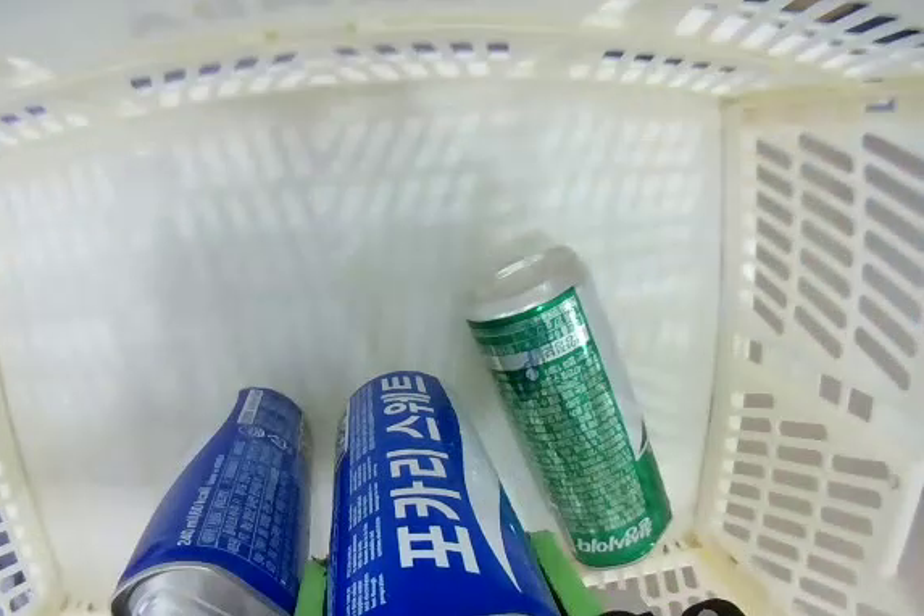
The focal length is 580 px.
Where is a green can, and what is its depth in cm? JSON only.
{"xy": [568, 415], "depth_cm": 21.6}
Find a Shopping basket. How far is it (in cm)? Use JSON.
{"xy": [795, 400], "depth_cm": 21.0}
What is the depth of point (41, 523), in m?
0.260
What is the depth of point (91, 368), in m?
0.237
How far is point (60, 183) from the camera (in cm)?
20.9
